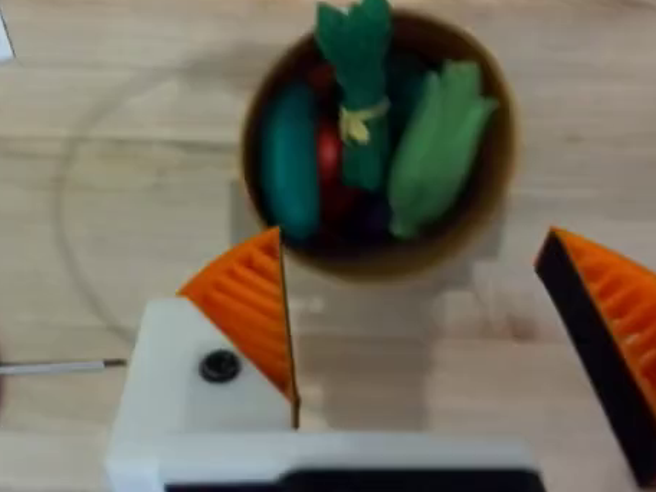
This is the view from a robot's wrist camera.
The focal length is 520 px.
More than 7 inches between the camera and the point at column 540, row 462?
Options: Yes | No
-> Yes
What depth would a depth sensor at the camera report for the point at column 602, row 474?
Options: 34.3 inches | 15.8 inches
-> 15.8 inches
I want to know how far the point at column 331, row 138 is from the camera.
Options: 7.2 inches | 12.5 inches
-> 12.5 inches
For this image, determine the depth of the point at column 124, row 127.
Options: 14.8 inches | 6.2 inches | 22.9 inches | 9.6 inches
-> 14.8 inches
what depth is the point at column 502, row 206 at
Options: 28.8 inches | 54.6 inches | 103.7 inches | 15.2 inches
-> 15.2 inches
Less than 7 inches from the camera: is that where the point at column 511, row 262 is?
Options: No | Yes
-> No
